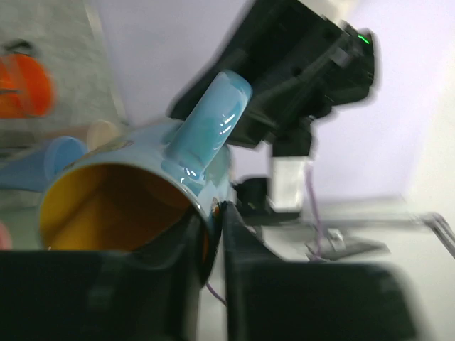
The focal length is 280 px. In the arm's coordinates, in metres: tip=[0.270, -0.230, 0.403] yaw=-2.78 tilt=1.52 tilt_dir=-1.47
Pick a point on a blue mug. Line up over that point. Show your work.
Blue mug: pixel (130, 188)
Where the gripper would land: (114, 210)
Gap right in the image ≈ 0.006 m
Gap up in the image ≈ 0.016 m
Image right, in the arm's axes = (cos(yaw), sin(yaw)) = (cos(-2.78), sin(-2.78)) = (-0.935, -0.354)
Image up, in the arm's axes = (-sin(yaw), cos(yaw)) = (0.354, -0.935)
Move = gap right * image right + gap up * image up = 0.006 * (-0.935, -0.354) + 0.016 * (0.354, -0.935) = (0.000, -0.017) m
Target = tip + move = (0.270, -0.230) + (0.000, -0.017) = (0.270, -0.247) m
Distance to move = sqrt(0.000^2 + (-0.017)^2) = 0.017 m
Already lined up (within 0.02 m)? 0.017 < 0.02, so yes
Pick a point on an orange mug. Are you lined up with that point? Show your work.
Orange mug: pixel (25, 85)
Where the gripper would land: (114, 210)
Gap right in the image ≈ 0.108 m (as if seen from straight overhead; perspective puts the point's pixel left of the landing spot)
Gap up in the image ≈ 0.234 m
Image right, in the arm's axes = (cos(yaw), sin(yaw)) = (cos(-2.78), sin(-2.78)) = (-0.935, -0.354)
Image up, in the arm's axes = (-sin(yaw), cos(yaw)) = (0.354, -0.935)
Move = gap right * image right + gap up * image up = 0.108 * (-0.935, -0.354) + 0.234 * (0.354, -0.935) = (-0.018, -0.257) m
Target = tip + move = (0.270, -0.230) + (-0.018, -0.257) = (0.252, -0.487) m
Distance to move = sqrt((-0.018)^2 + (-0.257)^2) = 0.258 m
Lined up (within 0.02 m)? 0.258 >= 0.02, so no
